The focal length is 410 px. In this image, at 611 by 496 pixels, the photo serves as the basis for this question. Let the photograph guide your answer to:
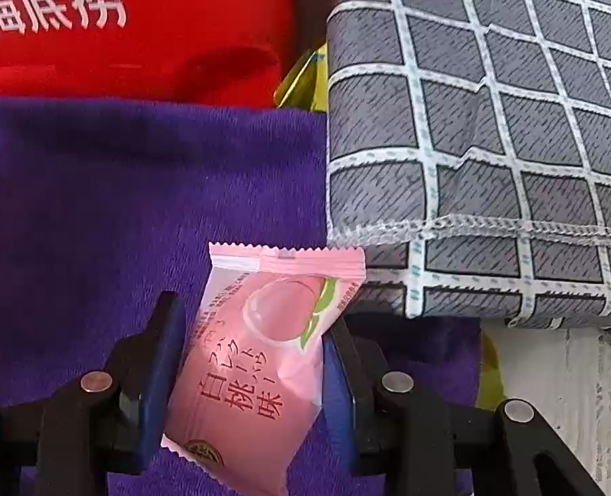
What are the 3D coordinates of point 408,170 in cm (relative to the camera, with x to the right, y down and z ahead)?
(3.6, -2.6, 14.1)

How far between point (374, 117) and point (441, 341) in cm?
8.5

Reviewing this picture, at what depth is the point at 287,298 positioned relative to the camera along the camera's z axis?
0.115 meters

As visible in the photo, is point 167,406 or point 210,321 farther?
point 210,321

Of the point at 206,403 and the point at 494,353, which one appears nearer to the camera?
the point at 206,403

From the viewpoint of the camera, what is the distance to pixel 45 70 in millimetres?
181

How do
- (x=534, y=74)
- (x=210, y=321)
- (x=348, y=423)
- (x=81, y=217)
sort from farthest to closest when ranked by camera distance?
(x=81, y=217) > (x=534, y=74) > (x=210, y=321) > (x=348, y=423)

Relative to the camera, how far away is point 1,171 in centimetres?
19.9

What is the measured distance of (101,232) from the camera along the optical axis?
0.187 m

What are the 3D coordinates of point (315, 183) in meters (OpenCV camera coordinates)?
(0.005, -0.028, 0.184)

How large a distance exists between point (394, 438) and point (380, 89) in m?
0.126

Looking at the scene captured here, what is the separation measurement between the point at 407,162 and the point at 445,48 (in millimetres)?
68

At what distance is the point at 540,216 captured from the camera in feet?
0.459

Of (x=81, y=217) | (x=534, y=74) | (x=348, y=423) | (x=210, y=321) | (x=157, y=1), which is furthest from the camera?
(x=81, y=217)

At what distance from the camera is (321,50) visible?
188 mm

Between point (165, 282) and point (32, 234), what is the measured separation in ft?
0.275

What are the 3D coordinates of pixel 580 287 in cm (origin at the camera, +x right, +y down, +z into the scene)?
(10.5, 1.8, 13.3)

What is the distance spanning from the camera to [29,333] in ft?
0.536

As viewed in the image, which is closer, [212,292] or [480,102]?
[212,292]

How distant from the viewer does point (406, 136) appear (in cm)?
14.5

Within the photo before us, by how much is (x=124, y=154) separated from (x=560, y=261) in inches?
8.27

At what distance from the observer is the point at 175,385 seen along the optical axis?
0.320 feet

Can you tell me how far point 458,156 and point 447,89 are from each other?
32mm
